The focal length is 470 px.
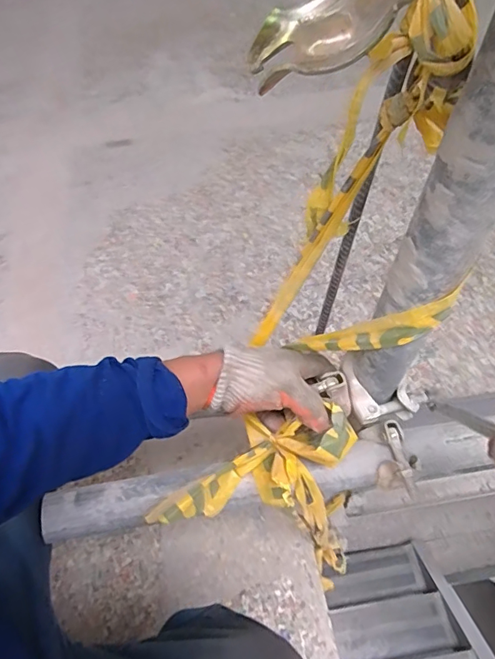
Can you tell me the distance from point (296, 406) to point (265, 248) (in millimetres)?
670

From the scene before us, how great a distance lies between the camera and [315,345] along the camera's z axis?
47.2 cm

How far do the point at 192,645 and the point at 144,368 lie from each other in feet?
0.772

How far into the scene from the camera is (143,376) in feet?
1.378

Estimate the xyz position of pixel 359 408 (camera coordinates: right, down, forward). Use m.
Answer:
(0.111, 0.079, 0.495)

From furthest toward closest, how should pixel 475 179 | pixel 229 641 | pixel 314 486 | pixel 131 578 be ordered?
pixel 131 578 → pixel 314 486 → pixel 229 641 → pixel 475 179

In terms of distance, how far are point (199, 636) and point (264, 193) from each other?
3.162 feet

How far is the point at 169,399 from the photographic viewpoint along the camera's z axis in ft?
1.382

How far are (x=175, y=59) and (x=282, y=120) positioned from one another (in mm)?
544

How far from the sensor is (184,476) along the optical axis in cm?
49.3

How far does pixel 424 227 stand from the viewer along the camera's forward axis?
0.308 meters

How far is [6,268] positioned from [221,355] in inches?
31.49

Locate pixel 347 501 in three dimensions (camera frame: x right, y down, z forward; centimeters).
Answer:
(21.4, 37.2, 108.0)

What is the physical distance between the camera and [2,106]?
1368 millimetres

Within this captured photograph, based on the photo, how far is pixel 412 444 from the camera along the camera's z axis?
52.0cm

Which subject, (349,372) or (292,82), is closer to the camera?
(349,372)

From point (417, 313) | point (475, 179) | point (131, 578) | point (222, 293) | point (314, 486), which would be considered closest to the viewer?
point (475, 179)

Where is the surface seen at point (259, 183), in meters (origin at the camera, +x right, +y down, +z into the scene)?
(0.028, -0.374, 1.191)

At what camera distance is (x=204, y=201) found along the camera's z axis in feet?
3.802

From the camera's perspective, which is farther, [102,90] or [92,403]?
[102,90]

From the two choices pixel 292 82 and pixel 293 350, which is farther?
pixel 292 82

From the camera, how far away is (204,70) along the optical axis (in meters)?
1.474

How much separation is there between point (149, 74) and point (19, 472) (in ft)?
4.778
